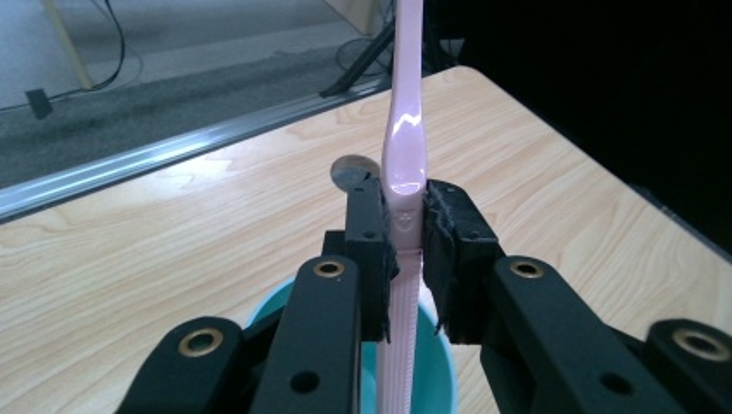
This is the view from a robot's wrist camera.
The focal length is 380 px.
**Question:** What distance is there between the pink toothbrush located at column 406, row 145 and the teal mug located at column 432, row 370 in inches? No need to be exact. Digits only.
**Answer:** 5

**Question:** What's the distance to the teal mug located at column 432, row 370 from the camera position in inches? No need to be exact. Digits only.
**Answer:** 7

**Question:** How far is it from pixel column 216, row 207 over to pixel column 553, row 373 in inches? No need to be exact. Digits only.
**Answer:** 11

